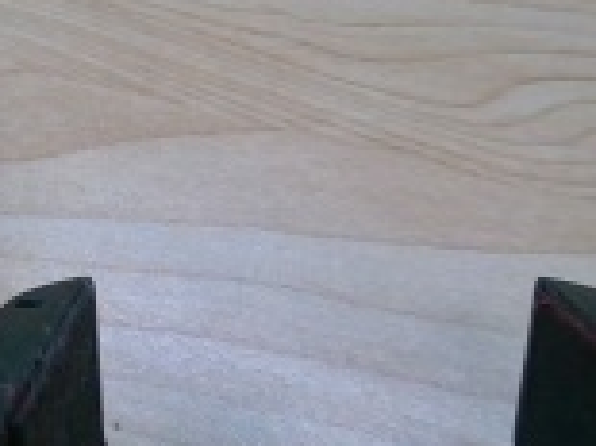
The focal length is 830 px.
1. which one closer to camera, the point at 24,328 or the point at 459,78?
point at 24,328
2. camera to the point at 367,90 distance pls
(Unit: cm)
16.1
3. Which sits closer to the camera, the point at 255,409 or the point at 274,36, in this frame?
point at 255,409
4. Give me the range from the camera to the point at 24,390. (Unit: cm)
7.1
